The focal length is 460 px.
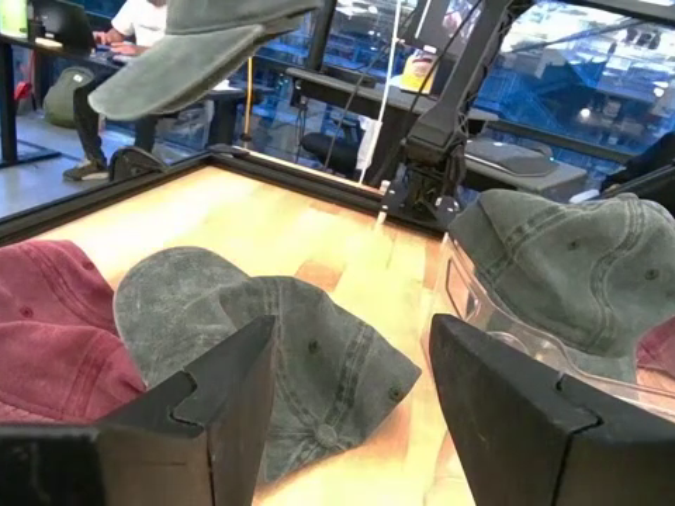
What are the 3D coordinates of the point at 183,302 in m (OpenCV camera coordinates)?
(-0.095, 0.031, 0.274)

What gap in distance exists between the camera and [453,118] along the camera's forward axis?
2.144 ft

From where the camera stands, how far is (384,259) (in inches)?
24.31

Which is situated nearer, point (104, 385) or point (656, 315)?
point (104, 385)

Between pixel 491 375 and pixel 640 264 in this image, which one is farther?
pixel 640 264

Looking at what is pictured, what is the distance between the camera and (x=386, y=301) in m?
0.506

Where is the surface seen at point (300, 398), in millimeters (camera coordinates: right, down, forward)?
(-26, 99, 309)

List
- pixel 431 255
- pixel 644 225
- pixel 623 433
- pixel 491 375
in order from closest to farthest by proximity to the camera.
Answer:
pixel 623 433 < pixel 491 375 < pixel 644 225 < pixel 431 255

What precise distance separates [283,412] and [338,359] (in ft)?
0.168

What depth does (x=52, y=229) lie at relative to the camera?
453mm

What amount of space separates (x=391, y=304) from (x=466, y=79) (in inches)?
14.11

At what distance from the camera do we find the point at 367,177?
3.494ft

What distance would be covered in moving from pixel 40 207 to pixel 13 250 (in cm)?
19.5

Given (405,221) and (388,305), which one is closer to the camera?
(388,305)

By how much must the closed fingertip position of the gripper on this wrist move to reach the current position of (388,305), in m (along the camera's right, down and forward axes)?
(0.053, 0.037, 0.388)

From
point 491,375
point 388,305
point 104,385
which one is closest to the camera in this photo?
point 491,375

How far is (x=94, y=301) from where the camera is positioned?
329 millimetres

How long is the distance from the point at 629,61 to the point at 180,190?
314.5 centimetres

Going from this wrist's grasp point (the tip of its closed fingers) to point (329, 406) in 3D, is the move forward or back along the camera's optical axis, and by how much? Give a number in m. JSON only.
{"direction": "forward", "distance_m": 0.202}

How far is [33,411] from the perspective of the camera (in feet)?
0.751

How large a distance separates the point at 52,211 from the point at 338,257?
0.330m

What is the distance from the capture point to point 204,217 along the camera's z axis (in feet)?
1.911

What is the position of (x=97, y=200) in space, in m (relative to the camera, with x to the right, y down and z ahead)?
(-0.289, -0.064, 0.526)

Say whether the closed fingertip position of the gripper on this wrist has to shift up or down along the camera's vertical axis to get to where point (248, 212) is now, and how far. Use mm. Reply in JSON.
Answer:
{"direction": "up", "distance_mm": 77}

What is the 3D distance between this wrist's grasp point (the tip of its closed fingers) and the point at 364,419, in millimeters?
219

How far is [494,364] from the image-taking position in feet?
0.267

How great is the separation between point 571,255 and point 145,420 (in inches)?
14.41
